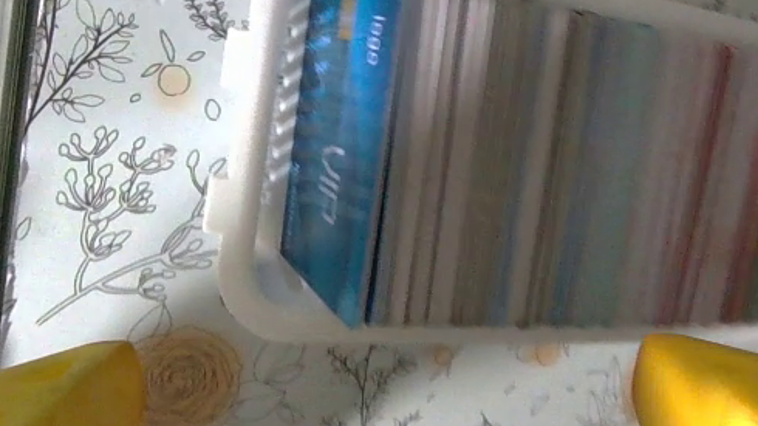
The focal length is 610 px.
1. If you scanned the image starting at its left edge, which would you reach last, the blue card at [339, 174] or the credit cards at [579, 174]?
the credit cards
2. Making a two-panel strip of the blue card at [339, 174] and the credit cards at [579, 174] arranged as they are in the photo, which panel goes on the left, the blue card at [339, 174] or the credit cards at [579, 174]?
the blue card
